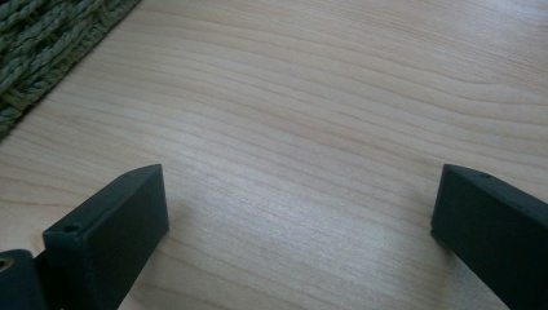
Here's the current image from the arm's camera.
Camera distance of pixel column 171, row 103? A rough figure will do. Write numbers in words. Answer: One hundred twenty-two millimetres.
From pixel column 316, row 131, how far is pixel column 132, row 154? A rough figure will do. Write numbers in words. Answer: Seventy-four millimetres.
which one is more distant pixel column 62, row 163 or pixel column 168, row 54 Answer: Pixel column 168, row 54.
Pixel column 538, row 171 is how far from the camera? A rough figure will do. Write numbers in words. Answer: One hundred seven millimetres.
Work out how far pixel column 132, row 154 is from the camera's viewpoint. A rough figure will do. Write numbers in words. Answer: One hundred eleven millimetres.
